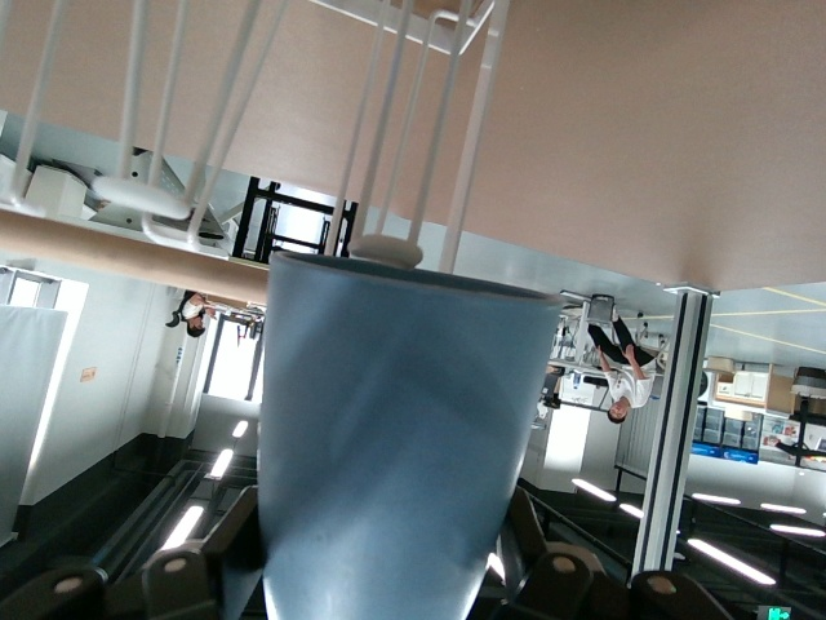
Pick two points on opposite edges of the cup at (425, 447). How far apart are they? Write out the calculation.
Actual span ≈ 6.5 cm
Edges: (259, 434), (523, 456)
Apparent span = √((523 - 259)² + (456 - 434)²) = 265 px
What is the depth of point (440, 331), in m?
0.10
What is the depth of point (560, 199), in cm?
49.3
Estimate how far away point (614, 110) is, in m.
0.32
